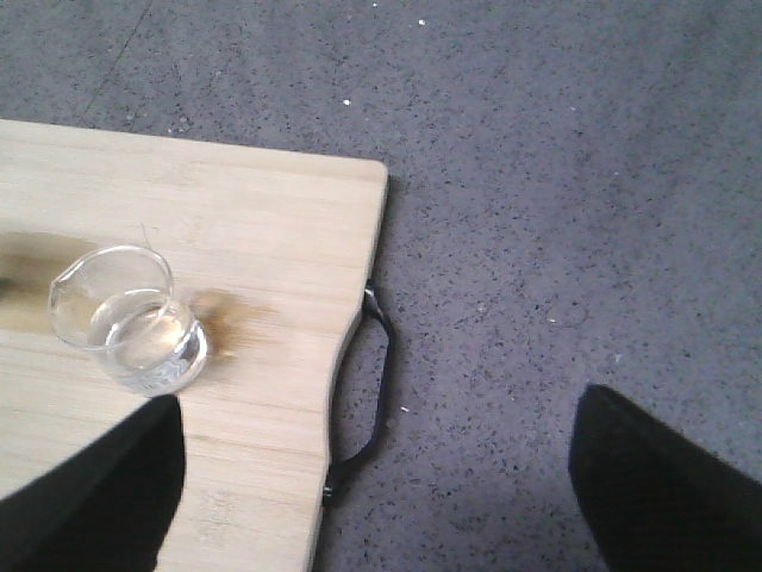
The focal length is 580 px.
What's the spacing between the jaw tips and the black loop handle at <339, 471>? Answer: About 0.16 m from the black loop handle at <339, 471>.
